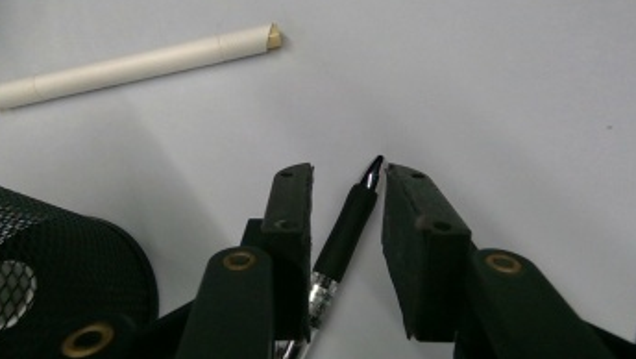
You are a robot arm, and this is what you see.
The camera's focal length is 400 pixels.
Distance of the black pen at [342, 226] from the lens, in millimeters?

The black pen at [342, 226] sits about 157 millimeters away.

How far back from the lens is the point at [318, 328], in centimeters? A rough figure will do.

It's about 15 centimeters away.

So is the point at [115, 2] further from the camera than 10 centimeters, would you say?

Yes

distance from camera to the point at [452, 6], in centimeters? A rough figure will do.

I'd estimate 20 centimeters.

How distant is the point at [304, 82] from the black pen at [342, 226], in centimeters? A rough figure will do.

Roughly 7 centimeters.

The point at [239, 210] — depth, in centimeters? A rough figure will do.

It's roughly 17 centimeters from the lens.

